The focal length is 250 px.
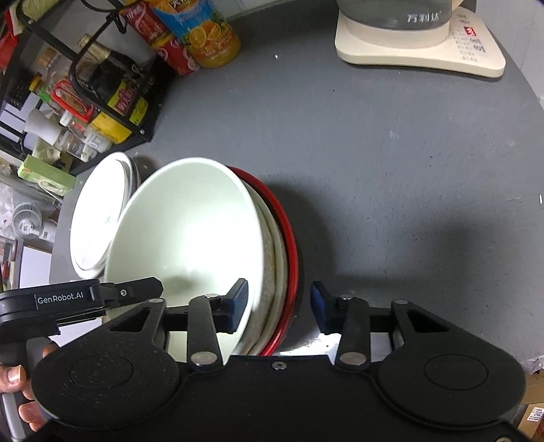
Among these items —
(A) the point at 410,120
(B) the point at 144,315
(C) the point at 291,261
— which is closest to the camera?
(B) the point at 144,315

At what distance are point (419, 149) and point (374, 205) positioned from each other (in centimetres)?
6.8

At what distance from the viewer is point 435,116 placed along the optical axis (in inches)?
7.45

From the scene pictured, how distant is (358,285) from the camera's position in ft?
0.590

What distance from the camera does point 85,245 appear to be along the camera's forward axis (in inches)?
13.41

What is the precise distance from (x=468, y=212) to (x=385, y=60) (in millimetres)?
179

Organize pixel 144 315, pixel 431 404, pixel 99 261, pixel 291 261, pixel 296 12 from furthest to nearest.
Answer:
pixel 296 12 > pixel 99 261 > pixel 291 261 > pixel 144 315 > pixel 431 404

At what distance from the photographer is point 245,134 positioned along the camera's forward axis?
0.274m

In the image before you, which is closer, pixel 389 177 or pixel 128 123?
pixel 389 177

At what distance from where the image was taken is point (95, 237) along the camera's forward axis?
13.44 inches

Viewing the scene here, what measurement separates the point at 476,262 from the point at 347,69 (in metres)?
0.242

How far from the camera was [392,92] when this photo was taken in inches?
8.42

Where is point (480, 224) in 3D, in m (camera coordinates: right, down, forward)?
(0.157, 0.000, 0.151)

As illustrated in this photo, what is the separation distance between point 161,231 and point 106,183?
0.835ft

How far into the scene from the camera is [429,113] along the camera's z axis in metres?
0.192

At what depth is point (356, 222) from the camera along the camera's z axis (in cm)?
19.5

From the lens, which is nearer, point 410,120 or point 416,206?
point 416,206

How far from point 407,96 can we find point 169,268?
0.277 metres

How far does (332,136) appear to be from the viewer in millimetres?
227

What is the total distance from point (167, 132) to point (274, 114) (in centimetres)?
19.4

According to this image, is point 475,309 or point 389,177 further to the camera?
point 389,177

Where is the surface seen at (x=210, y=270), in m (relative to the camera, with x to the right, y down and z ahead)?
(-0.055, 0.036, 0.190)

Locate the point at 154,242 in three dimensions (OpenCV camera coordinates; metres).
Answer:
(-0.106, 0.015, 0.193)
